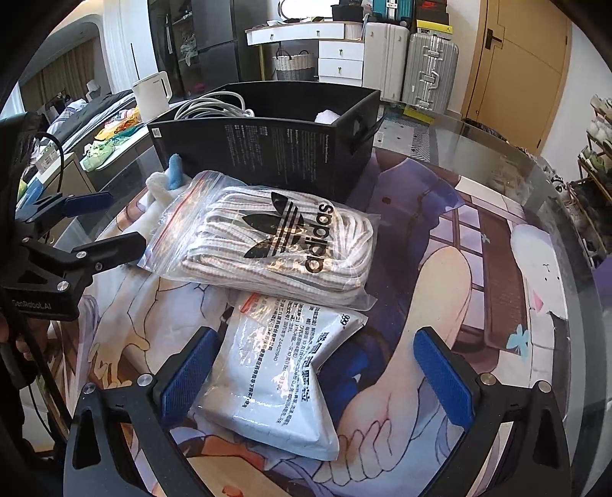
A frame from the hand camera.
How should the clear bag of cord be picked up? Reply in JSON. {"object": "clear bag of cord", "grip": "gentle pinch around the middle", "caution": "avoid tearing the plastic"}
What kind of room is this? It looks like a lived-in home interior with a table, a desk, suitcases and a shoe rack.
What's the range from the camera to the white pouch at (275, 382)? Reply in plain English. The camera is 95mm from the white pouch at (275, 382).
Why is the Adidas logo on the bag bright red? It isn't red; the logo is black.
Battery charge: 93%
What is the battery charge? The battery charge is 93%.
